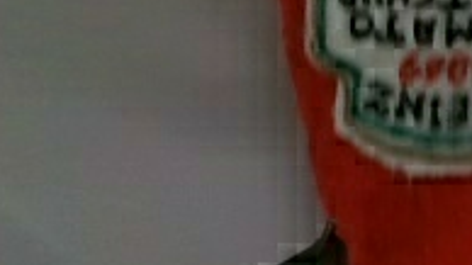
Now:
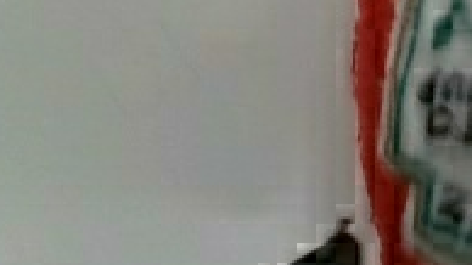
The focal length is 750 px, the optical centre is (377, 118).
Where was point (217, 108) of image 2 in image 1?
out of view
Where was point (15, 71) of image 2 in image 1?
out of view
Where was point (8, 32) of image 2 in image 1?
out of view
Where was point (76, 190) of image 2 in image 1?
out of view
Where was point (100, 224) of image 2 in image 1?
out of view
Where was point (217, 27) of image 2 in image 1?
out of view
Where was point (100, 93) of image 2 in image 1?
out of view
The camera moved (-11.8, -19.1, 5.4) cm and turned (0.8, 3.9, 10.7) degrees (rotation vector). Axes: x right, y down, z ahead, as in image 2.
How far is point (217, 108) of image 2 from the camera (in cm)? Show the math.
In image 1: out of view, so can't triangulate
Depth ~ 18.0 cm
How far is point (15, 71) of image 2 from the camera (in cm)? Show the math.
In image 1: out of view, so can't triangulate
Depth ~ 18.1 cm
